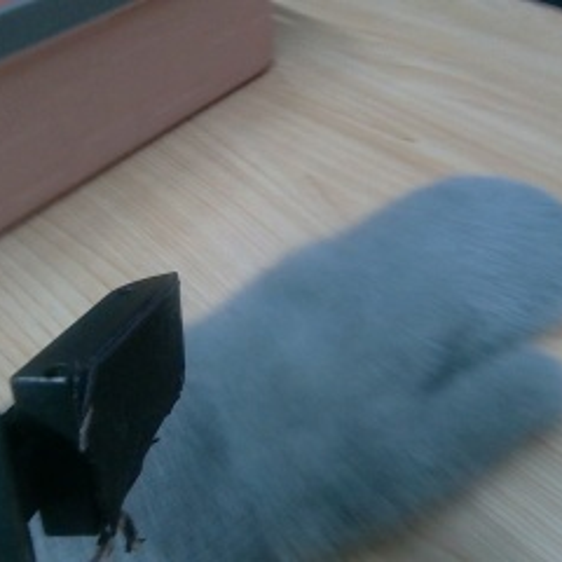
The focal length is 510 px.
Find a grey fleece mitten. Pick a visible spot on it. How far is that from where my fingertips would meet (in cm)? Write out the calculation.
Where the fingertips would meet: at (369, 310), depth ≈ 11.2 cm
Grey fleece mitten: at (373, 382), depth ≈ 15.7 cm
Forward = object depth − fingertip depth = 15.7 − 11.2 = 4.5 cm
Right of the fingertips ≈ 0.5 cm
Down from the fingertips ≈ 2.5 cm
Total distance = √(forward² + right² + down²) = √(4.5² + 0.5² + 2.5²) = 5.2 cm
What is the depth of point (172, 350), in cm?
9.0
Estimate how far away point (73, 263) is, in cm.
22.5
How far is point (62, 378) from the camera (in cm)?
6.1
